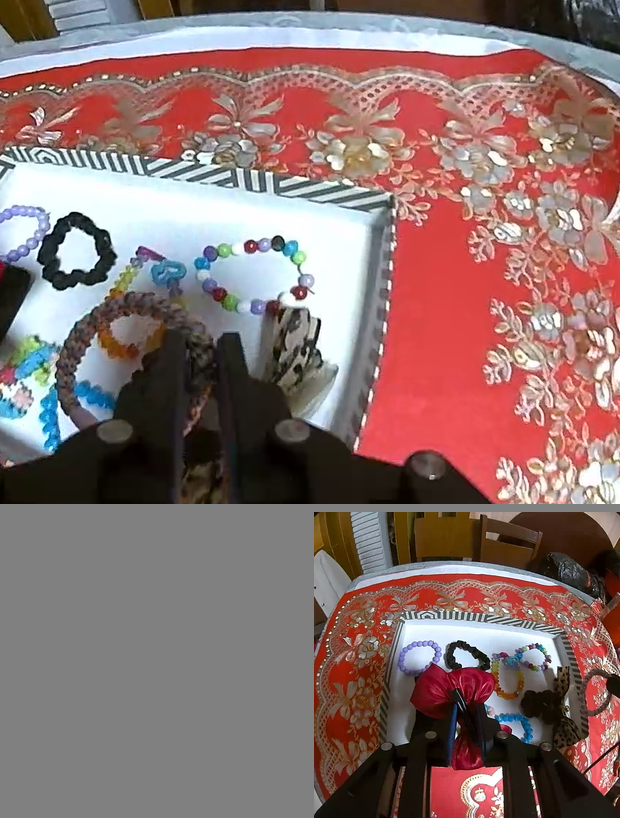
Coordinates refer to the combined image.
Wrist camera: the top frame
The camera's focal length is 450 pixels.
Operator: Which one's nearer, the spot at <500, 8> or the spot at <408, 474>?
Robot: spot at <408, 474>
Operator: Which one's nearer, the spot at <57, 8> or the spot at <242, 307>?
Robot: spot at <242, 307>
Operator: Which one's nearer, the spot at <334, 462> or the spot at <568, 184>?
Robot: spot at <334, 462>
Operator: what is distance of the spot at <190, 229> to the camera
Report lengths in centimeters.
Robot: 30.9
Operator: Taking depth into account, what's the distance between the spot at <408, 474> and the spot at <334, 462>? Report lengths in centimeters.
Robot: 1.5
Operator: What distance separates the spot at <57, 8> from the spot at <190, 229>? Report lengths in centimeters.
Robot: 105.3
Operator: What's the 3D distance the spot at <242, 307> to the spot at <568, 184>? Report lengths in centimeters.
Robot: 29.6
